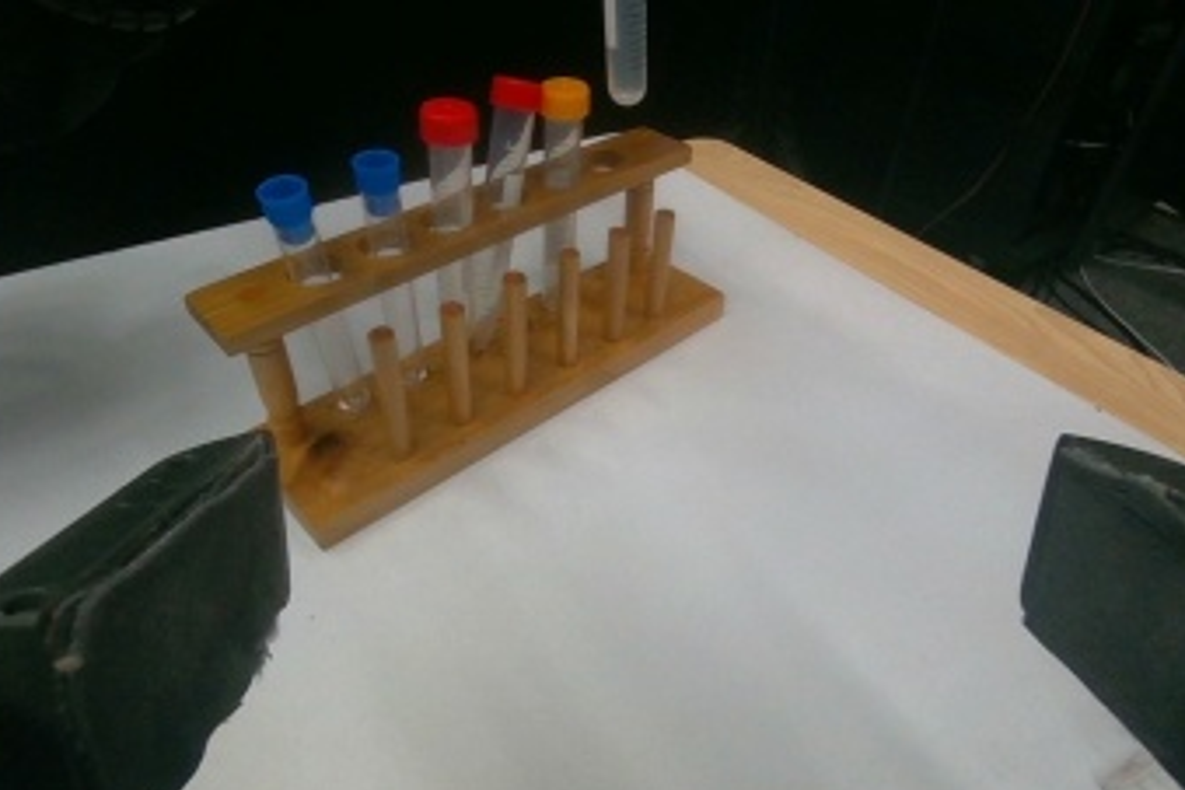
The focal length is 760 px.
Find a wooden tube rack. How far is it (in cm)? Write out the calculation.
Position in the image: (361, 463)
Edge pixels: (424, 203), (537, 421)
Size in the image = √((537 - 424)² + (421 - 203)²) = 246 px
Physical size ≈ 10.4 cm
Distance = focal length × physical size / size in the image = 760 × 10.4 / 246 = 32.1 cm
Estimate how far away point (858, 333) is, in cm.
40.2
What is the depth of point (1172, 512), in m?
0.069
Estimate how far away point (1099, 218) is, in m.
1.374
